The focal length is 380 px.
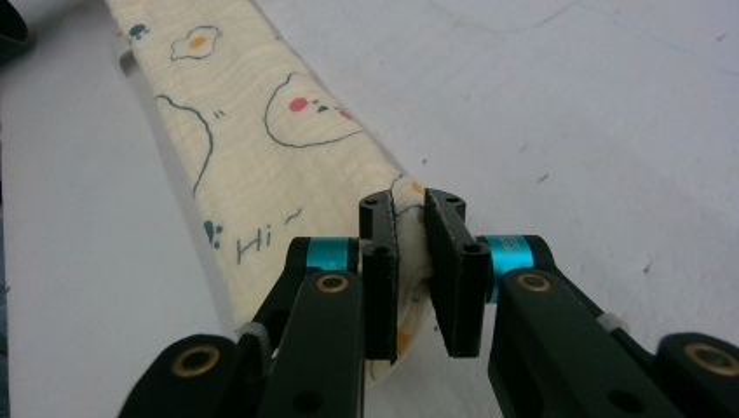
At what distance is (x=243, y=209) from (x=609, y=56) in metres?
0.153

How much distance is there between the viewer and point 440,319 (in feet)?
0.283

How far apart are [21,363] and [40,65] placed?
0.245 m

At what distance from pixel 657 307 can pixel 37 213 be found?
0.288 meters

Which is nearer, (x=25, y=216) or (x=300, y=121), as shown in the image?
(x=300, y=121)

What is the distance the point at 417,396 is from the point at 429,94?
12.0cm

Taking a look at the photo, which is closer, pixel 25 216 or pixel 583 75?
pixel 583 75

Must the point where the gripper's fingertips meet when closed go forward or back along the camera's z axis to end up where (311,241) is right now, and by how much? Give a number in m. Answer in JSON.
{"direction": "back", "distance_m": 0.027}

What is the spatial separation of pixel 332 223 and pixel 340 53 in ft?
0.397

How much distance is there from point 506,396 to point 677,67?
0.472ft

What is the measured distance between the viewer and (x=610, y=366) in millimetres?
48

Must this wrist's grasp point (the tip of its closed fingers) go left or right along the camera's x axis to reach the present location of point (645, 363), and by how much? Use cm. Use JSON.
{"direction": "right", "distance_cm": 3.1}

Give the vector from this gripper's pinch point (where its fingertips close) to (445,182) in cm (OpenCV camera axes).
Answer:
(2.0, -1.7, 3.2)

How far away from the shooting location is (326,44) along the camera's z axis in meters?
0.204

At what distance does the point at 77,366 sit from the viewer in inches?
6.09

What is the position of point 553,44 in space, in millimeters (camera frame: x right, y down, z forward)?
(79, -70, 160)

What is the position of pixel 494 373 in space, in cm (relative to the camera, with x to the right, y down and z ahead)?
(2.4, 3.1, 7.2)

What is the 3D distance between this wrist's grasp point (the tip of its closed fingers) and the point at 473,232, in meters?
0.034

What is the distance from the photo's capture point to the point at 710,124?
126mm

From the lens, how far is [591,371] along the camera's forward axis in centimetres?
4.8

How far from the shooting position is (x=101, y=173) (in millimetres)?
209

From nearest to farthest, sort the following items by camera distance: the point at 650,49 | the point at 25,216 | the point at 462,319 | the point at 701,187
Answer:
the point at 462,319 → the point at 701,187 → the point at 650,49 → the point at 25,216

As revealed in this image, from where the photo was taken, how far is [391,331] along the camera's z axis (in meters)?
0.076

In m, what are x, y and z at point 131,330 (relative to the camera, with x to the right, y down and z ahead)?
(-0.098, 0.050, 0.155)

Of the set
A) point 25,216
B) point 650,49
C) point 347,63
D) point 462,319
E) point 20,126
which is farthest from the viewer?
point 20,126

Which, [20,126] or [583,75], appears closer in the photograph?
[583,75]

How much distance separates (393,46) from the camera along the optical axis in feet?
0.616
